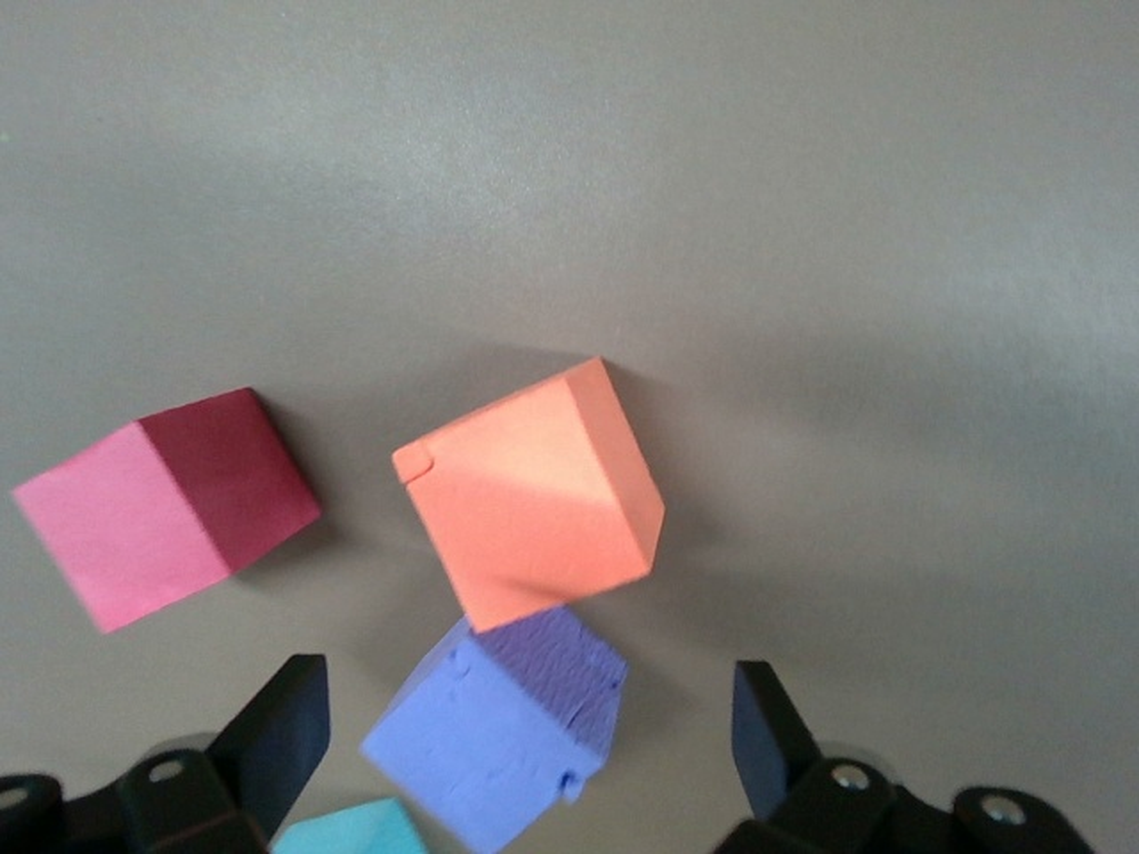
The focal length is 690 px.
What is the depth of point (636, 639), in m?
0.27
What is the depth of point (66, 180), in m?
0.26
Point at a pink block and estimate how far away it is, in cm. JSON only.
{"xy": [191, 490], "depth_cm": 22.6}
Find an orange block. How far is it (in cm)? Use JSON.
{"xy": [536, 497], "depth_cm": 20.0}
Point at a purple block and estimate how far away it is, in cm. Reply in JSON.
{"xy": [500, 725], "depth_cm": 22.0}
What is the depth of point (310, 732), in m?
0.14
